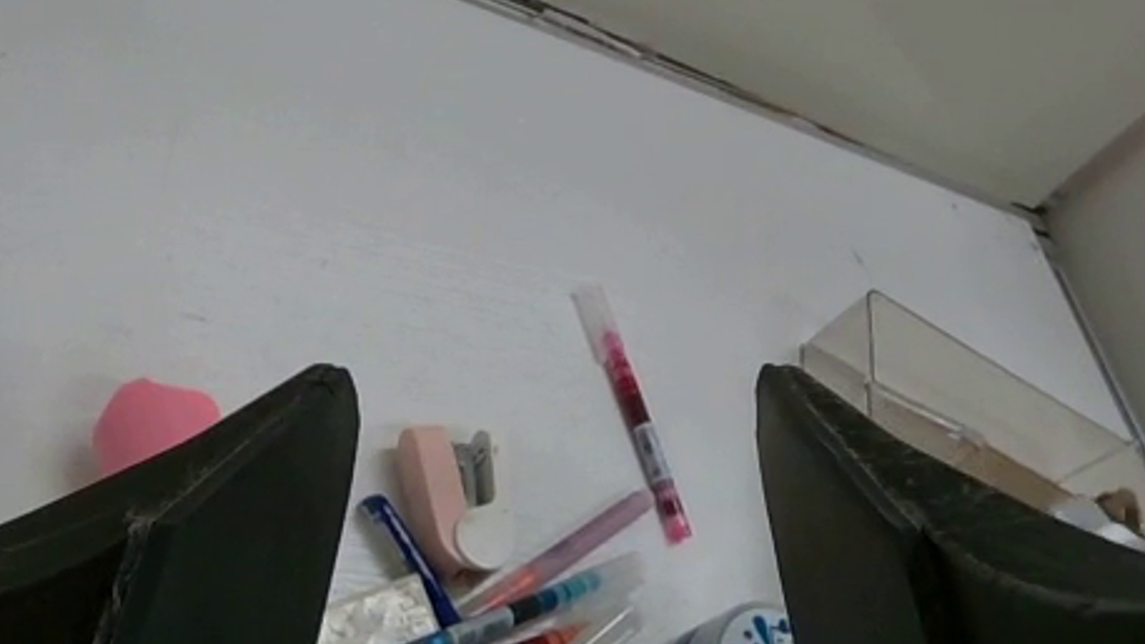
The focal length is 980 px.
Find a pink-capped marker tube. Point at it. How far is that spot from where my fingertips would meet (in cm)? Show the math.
Where the fingertips would meet: pixel (552, 384), depth: about 14.9 cm
Pink-capped marker tube: pixel (592, 301), depth: about 52.4 cm
Forward = object depth - fingertip depth = 52.4 - 14.9 = 37.5 cm
Right of the fingertips: about 0.7 cm
Down from the fingertips: about -0.3 cm
Distance = sqrt(forward^2 + right^2 + down^2) = sqrt(37.5^2 + 0.7^2 + (-0.3)^2) = 37.5 cm
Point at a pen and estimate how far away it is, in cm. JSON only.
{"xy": [620, 575], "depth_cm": 42.5}
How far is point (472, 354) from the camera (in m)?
0.459
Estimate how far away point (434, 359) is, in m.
0.446
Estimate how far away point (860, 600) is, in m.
0.094
